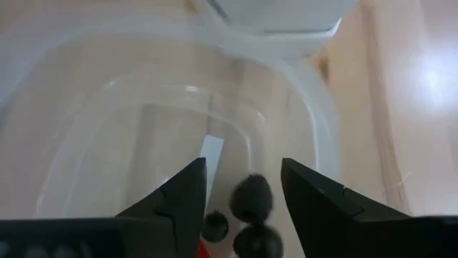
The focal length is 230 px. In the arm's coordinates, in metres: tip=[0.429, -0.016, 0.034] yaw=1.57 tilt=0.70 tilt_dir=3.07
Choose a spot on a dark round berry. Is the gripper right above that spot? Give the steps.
Dark round berry: at (215, 228)
Spot straight below the gripper: (240, 179)
Error right in the image ≈ -0.016 m
Error up in the image ≈ -0.028 m
Image right, in the arm's axes = (cos(yaw), sin(yaw)) = (cos(1.57), sin(1.57)) = (0.001, 1.000)
Image up, in the arm's axes = (-sin(yaw), cos(yaw)) = (-1.000, 0.001)
Move = error right * image right + error up * image up = -0.016 * (0.001, 1.000) + (-0.028) * (-1.000, 0.001) = (0.028, -0.016) m
Goal = tip + move = (0.429, -0.016) + (0.028, -0.016) = (0.457, -0.032) m
Length of the move = sqrt(0.028^2 + (-0.016)^2) = 0.032 m
Lined up (within 0.02 m)? 0.032 >= 0.02, so no
